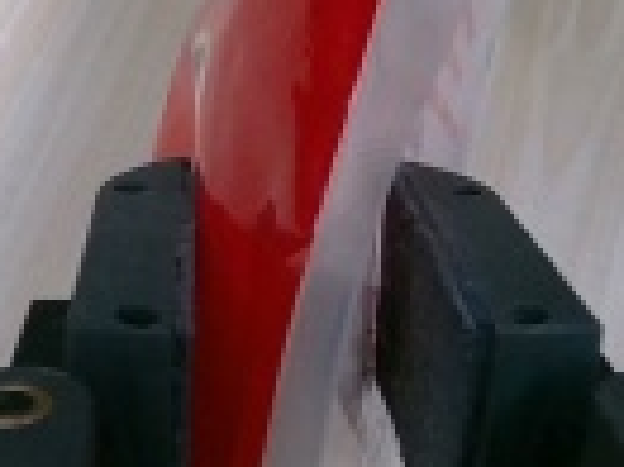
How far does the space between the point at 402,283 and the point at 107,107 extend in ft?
0.635

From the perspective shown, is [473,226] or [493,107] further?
[493,107]

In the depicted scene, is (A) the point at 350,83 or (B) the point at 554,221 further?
(B) the point at 554,221

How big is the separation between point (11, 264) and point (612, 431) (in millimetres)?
205

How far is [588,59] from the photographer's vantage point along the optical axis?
316 millimetres

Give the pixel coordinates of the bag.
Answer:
(297, 131)

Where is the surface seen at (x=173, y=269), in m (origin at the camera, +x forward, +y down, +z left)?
(0.093, 0.003, 0.013)

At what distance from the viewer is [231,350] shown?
0.331ft

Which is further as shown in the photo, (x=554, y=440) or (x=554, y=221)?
(x=554, y=221)

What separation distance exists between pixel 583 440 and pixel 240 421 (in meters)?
0.033

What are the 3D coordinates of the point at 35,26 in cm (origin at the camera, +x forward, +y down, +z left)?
(28.8, -5.9, 7.9)

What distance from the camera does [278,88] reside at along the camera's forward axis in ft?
0.327

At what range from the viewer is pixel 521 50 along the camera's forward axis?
0.314m

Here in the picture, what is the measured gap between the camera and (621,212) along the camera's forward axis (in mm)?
294

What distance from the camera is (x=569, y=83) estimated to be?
0.311 meters

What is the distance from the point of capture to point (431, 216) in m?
0.104

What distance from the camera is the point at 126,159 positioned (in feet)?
0.899
